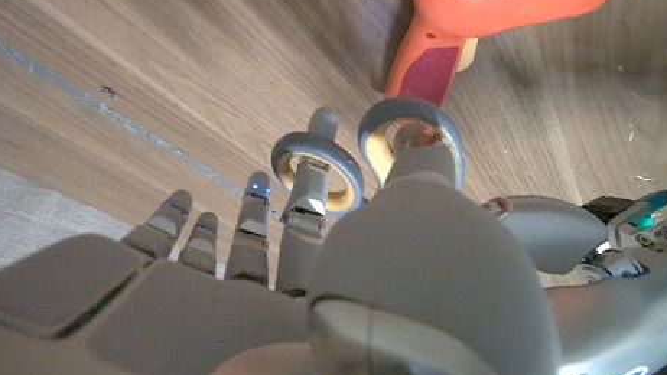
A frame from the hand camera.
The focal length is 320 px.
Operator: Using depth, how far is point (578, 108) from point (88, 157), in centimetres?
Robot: 55.1
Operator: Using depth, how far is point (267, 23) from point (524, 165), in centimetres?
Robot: 30.7
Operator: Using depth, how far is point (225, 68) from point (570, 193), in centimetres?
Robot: 42.2
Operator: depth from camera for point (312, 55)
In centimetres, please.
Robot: 27.7
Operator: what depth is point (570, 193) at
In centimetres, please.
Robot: 42.4
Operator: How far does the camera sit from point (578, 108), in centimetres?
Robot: 31.8
